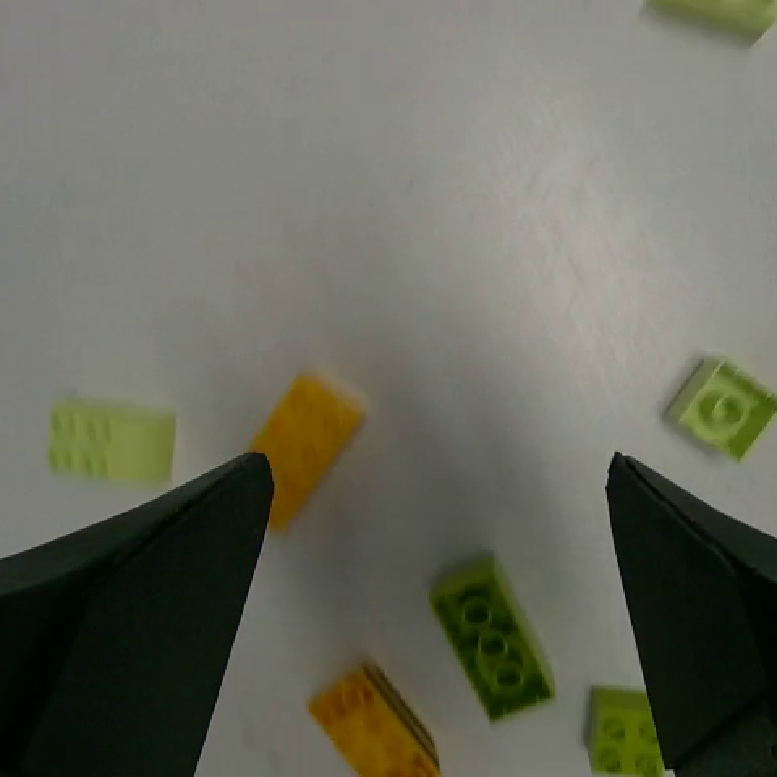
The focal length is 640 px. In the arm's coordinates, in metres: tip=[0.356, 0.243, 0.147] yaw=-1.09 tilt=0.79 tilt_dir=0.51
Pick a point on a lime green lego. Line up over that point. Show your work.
Lime green lego: at (481, 615)
Where the gripper would land: (462, 407)
Gap right in the image: about 0.009 m
Gap up in the image: about -0.088 m
Image right, in the arm's axes = (cos(yaw), sin(yaw)) = (cos(-1.09), sin(-1.09)) = (0.462, -0.887)
Image up, in the arm's axes = (-sin(yaw), cos(yaw)) = (0.887, 0.462)
Move = gap right * image right + gap up * image up = 0.009 * (0.462, -0.887) + (-0.088) * (0.887, 0.462) = (-0.074, -0.049) m
Goal = tip + move = (0.356, 0.243) + (-0.074, -0.049) = (0.282, 0.194) m
Distance to move = sqrt((-0.074)^2 + (-0.049)^2) = 0.089 m
Lined up before moving (within 0.02 m)? 0.089 >= 0.02, so no
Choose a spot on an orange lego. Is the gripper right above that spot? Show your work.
Orange lego: at (308, 429)
Where the gripper would land: (462, 407)
Gap right in the image: about -0.064 m
Gap up in the image: about -0.008 m
Image right, in the arm's axes = (cos(yaw), sin(yaw)) = (cos(-1.09), sin(-1.09)) = (0.462, -0.887)
Image up, in the arm's axes = (-sin(yaw), cos(yaw)) = (0.887, 0.462)
Move = gap right * image right + gap up * image up = -0.064 * (0.462, -0.887) + (-0.008) * (0.887, 0.462) = (-0.037, 0.053) m
Goal = tip + move = (0.356, 0.243) + (-0.037, 0.053) = (0.319, 0.296) m
Distance to move = sqrt((-0.037)^2 + 0.053^2) = 0.065 m
Lined up (within 0.02 m)? 0.065 >= 0.02, so no
